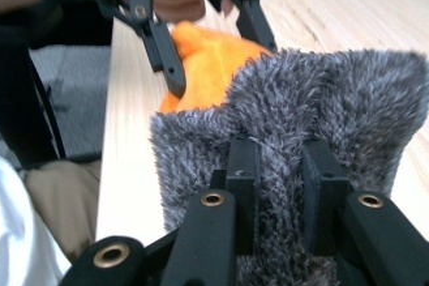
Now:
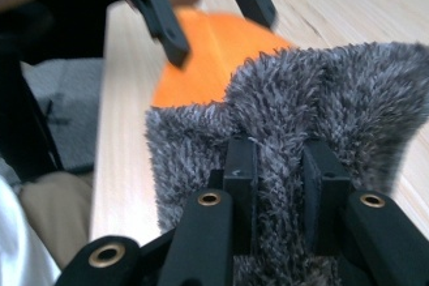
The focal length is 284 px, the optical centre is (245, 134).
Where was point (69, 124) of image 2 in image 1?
[68, 111]
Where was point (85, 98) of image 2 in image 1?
[84, 86]
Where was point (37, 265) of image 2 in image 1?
[42, 247]
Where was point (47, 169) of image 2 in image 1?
[49, 155]
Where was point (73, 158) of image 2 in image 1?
[71, 145]
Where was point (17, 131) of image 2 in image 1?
[21, 118]
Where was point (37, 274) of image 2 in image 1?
[42, 255]
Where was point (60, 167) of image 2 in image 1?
[63, 155]
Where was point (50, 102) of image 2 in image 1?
[49, 88]
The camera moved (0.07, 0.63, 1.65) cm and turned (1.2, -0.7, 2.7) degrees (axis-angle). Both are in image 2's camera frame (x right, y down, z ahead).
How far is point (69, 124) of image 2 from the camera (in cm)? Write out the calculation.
In image 1: (68, 111)
Lens distortion: small
With the camera's turn undone = (68, 111) rotated by (-1.2, 0.7, -2.7) degrees = (72, 125)
Disparity in x = 72 - 69 = 3 px, too small to triangulate
Estimated depth: about 125.8 cm
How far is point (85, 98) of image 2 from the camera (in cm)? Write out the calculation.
In image 1: (84, 86)
Lens distortion: small
With the camera's turn undone = (84, 86) rotated by (-1.2, 0.7, -2.7) degrees = (87, 100)
Disparity in x = 87 - 85 = 2 px, too small to triangulate
Estimated depth: about 137.1 cm
